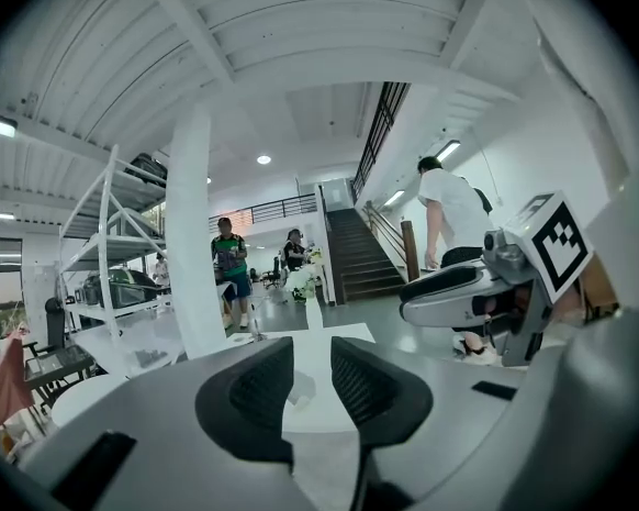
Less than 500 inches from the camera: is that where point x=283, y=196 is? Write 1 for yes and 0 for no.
1
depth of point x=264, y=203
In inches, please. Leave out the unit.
240.4
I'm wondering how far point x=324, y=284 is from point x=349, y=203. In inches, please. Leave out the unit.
144.4
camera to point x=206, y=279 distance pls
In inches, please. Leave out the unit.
40.3
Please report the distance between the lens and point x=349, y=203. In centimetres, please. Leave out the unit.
559.7
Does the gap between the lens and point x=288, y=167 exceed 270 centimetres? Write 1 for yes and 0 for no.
1
